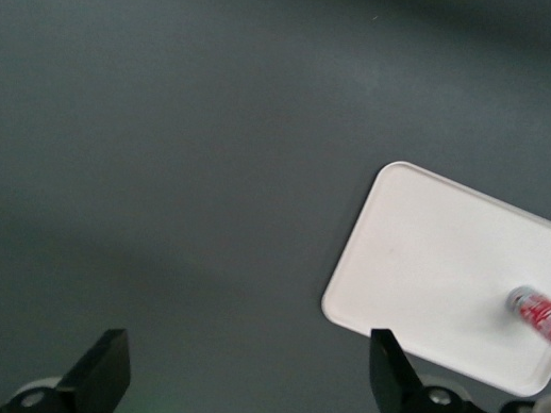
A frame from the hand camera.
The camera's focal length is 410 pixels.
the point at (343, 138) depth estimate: 59 centimeters
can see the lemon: 0
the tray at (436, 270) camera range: 62 centimeters
